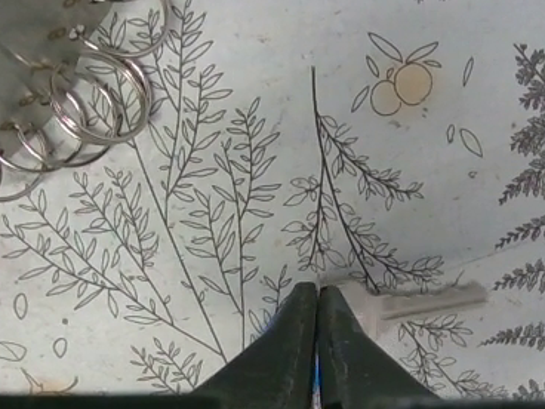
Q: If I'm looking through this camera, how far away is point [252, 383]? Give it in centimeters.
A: 8.3 cm.
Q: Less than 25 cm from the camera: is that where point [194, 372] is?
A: Yes.
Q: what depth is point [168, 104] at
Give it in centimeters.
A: 14.4 cm.
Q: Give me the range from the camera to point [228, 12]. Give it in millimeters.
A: 138 mm.
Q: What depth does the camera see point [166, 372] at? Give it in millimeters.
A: 166 mm.
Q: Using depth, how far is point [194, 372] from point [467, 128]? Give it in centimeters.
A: 10.1 cm.
